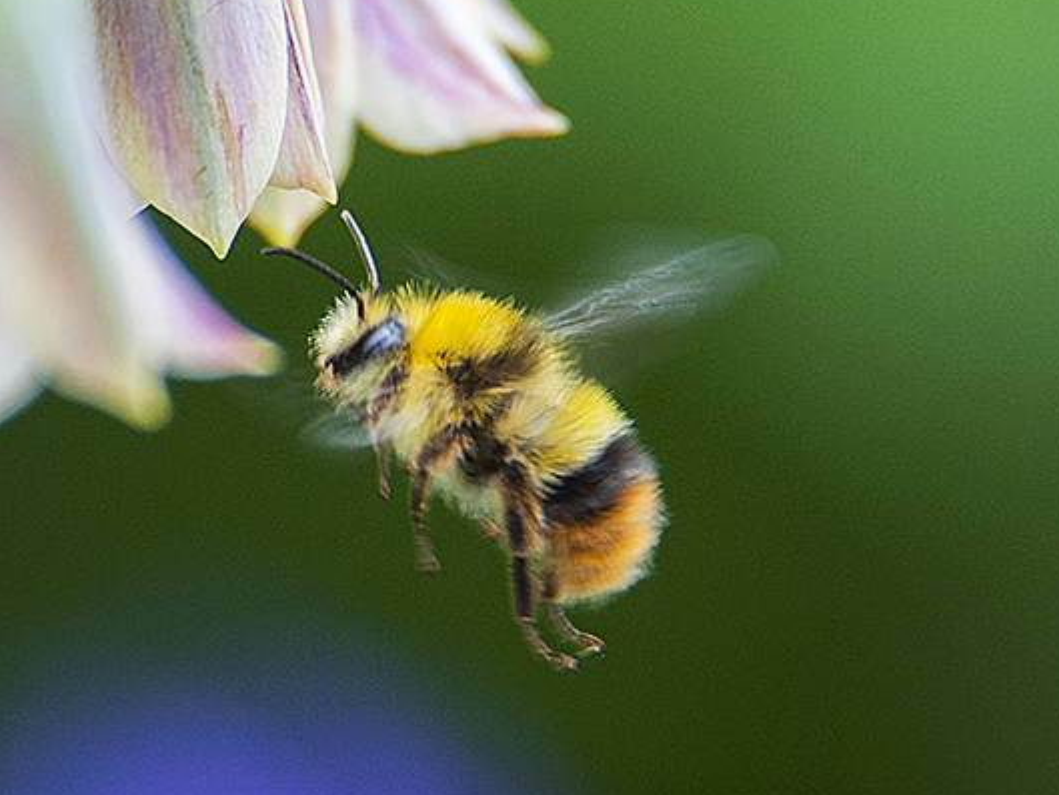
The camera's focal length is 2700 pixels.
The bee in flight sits 0.08 metres from the camera.
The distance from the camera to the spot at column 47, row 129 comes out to 0.06 metres.
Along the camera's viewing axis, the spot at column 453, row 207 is 0.12 metres out.
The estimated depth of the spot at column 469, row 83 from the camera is 0.07 metres.
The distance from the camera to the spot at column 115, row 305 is 0.06 metres.
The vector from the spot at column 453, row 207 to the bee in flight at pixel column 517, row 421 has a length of 0.04 metres.
